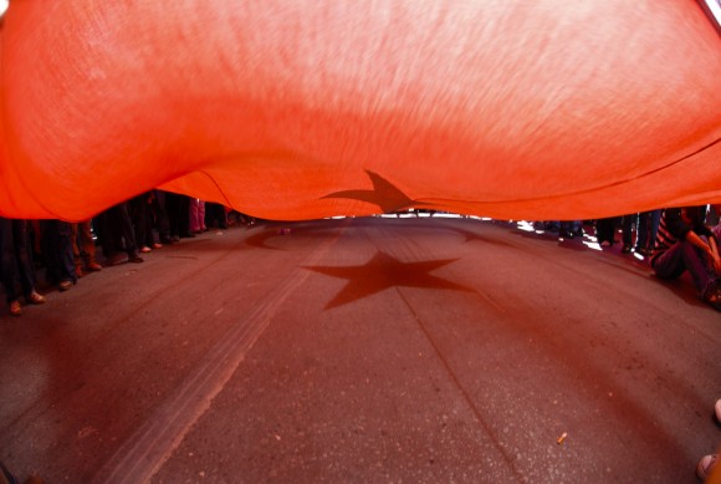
Input: To pick up the dark trousers at (59, 250), how wide is it across in feet?
Output: 1.1 feet
Input: I want to know how far the dark trousers at (59, 250) is from the camera. (Unit: feet)
Output: 15.8 feet
